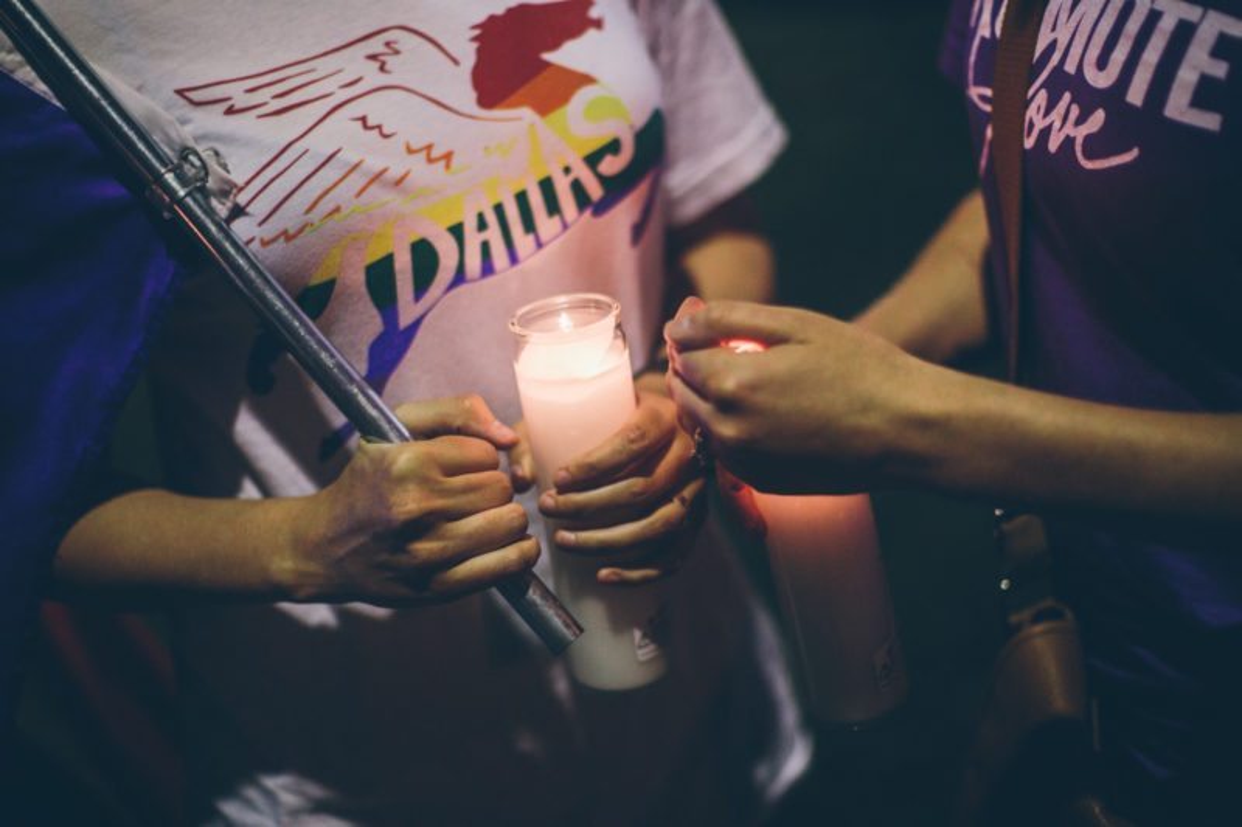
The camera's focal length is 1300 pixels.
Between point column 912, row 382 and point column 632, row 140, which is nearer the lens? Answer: Point column 912, row 382, by the look of it.
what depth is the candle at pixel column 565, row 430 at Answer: Around 0.647 m.
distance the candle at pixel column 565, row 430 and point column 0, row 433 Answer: It's about 0.271 m.
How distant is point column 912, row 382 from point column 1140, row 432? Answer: Somewhere around 0.102 m.
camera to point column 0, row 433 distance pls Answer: It's roughly 0.625 m from the lens.
